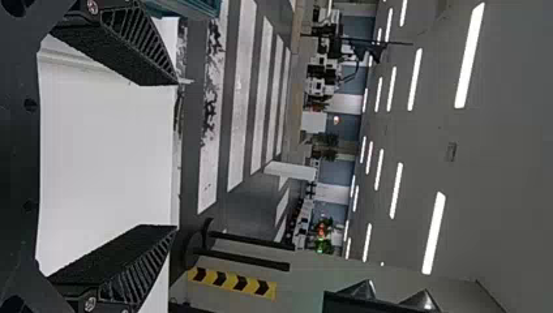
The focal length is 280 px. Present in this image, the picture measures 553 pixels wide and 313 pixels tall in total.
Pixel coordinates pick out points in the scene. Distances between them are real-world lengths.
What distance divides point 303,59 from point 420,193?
14.735 ft

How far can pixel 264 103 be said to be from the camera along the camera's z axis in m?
4.46

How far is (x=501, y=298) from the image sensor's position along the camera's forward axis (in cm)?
239.1

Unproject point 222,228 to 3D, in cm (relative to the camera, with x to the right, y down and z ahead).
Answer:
(-62.8, 85.6, 327.6)

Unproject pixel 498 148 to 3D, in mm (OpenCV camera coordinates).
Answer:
(2160, -70, 2723)

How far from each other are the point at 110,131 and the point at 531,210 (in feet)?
9.56

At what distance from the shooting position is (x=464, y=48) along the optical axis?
3.75 meters

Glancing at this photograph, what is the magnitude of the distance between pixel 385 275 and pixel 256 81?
9.193 feet

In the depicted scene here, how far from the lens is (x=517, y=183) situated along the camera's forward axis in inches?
94.56

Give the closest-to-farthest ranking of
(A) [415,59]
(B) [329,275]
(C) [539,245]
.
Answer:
1. (C) [539,245]
2. (B) [329,275]
3. (A) [415,59]

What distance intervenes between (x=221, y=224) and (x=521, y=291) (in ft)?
9.06

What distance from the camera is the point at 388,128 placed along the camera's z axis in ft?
25.99

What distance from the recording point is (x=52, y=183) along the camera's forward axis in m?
0.36

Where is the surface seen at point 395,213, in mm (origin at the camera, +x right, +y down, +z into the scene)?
(2535, 1238, 5998)

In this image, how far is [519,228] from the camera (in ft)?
7.52

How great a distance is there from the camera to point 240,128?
345.8cm

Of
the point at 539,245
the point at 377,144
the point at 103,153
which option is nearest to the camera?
the point at 103,153

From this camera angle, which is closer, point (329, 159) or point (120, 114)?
point (120, 114)

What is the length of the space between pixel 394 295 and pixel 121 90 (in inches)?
107.92

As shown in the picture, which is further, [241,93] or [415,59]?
[415,59]

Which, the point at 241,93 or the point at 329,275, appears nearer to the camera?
the point at 329,275

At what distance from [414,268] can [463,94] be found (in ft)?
8.95

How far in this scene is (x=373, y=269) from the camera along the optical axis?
2.86 m
